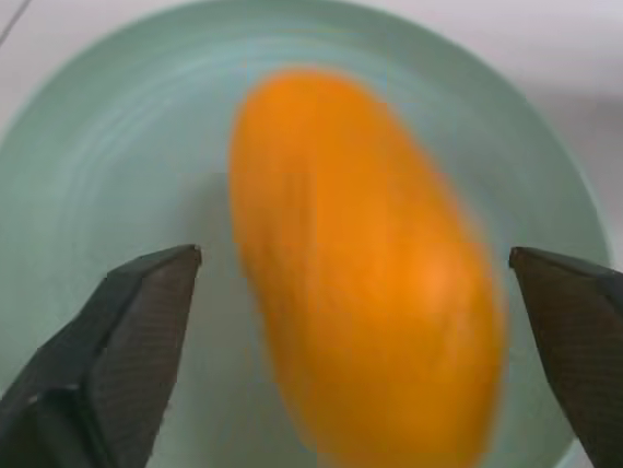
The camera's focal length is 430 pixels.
farthest of pixel [473, 392] and pixel [48, 275]:
pixel [48, 275]
pixel [260, 55] range from camera:
18.3 centimeters
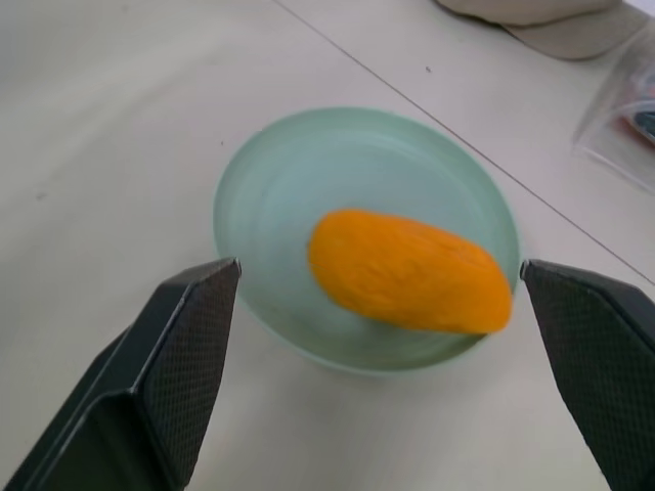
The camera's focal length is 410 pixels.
farthest of pixel [208, 64] and pixel [319, 145]:
pixel [208, 64]
pixel [653, 323] range from camera:
6.5 centimeters
